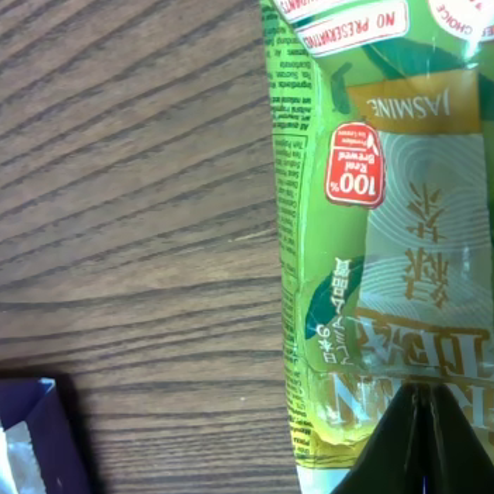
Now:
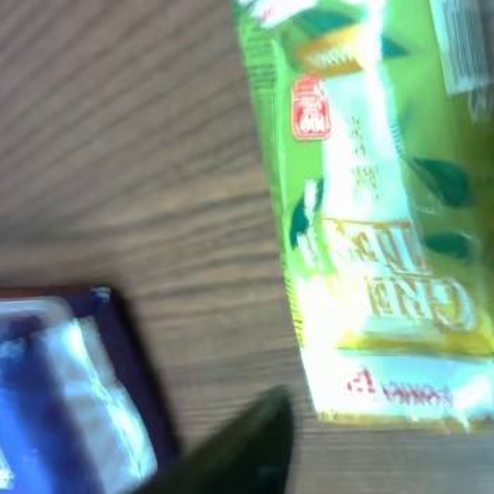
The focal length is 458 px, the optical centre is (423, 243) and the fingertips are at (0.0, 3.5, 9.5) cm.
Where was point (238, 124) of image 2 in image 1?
[252, 190]
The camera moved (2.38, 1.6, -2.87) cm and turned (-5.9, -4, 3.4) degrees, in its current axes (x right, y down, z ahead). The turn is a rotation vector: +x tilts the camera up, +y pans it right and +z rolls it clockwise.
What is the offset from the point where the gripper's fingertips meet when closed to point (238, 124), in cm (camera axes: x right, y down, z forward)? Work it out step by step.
Match in image 1: (252, 190)
Lens distortion: small
Corrected for the turn = (252, 190) rotated by (5.9, 4, -3.4) degrees = (281, 153)
Disparity in x = 281 - 238 = 43 px
Pixels from centre = 281 - 423 = -142 px
Depth = (focal length × move right - pixels from centre × move ahead) / disparity = (458 × 2.38 - (-142) × (-2.87)) / 43 = (1090.04 - 407.54) / 43 = 682.5 / 43 = 15.9 cm
Right of the camera = (x - centre x) × depth / focal length = (238 - 423) × 15.9 / 458 = -6.4 cm
Down from the camera = (y - centre y) × depth / focal length = (124 - 243) × 15.9 / 458 = -4.1 cm
From the fingertips = (right, down, depth) - fingertips = (-6.4, -4.1, 15.9) - (0.0, 3.5, 9.5) = (-6.4, -7.6, 6.4) cm
Would the fingertips close on that exact spot? no
